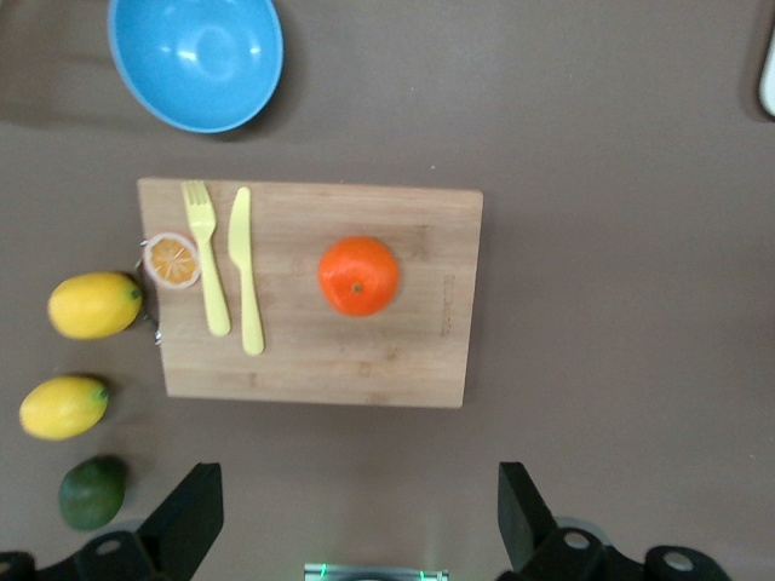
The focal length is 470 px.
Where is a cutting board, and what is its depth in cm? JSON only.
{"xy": [402, 356], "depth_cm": 50.5}
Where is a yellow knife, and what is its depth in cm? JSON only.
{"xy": [240, 253], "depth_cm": 46.4}
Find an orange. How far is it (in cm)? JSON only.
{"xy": [359, 271], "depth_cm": 41.7}
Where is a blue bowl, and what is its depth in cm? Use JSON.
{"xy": [200, 61], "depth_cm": 41.3}
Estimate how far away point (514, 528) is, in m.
0.13
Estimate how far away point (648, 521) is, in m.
0.59
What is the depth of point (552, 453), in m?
0.56
